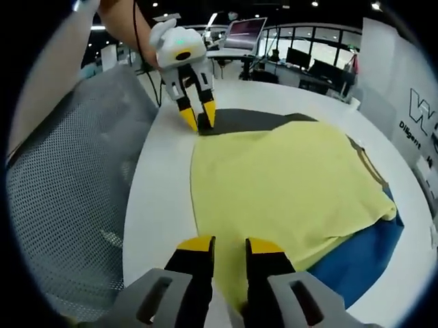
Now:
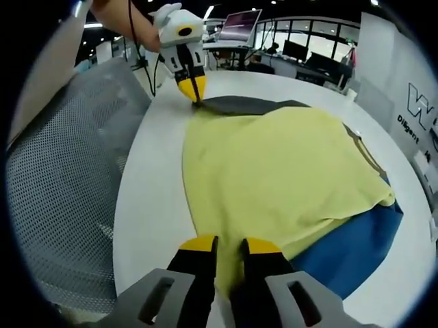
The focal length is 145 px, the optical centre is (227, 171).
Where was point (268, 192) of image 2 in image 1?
[276, 210]
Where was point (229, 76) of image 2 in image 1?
[234, 87]
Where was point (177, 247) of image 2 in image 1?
hidden
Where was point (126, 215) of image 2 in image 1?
[133, 231]
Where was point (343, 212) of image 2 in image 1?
[347, 228]
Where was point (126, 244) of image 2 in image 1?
[133, 260]
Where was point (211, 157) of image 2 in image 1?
[219, 174]
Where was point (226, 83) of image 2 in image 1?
[232, 93]
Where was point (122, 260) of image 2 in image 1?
[129, 275]
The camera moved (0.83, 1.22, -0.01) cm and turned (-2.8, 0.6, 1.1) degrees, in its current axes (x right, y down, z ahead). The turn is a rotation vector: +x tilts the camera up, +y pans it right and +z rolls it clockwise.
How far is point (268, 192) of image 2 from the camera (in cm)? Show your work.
In image 1: (276, 210)
Lens distortion: small
Corrected for the turn = (276, 210) rotated by (2.8, -0.6, -1.1) degrees = (274, 201)
Shift in y = 201 - 192 = 9 px, too small to triangulate
Estimated depth: about 15.5 cm
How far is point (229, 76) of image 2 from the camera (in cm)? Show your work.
In image 1: (234, 87)
Lens distortion: too large to triangulate
Estimated depth: about 45.4 cm
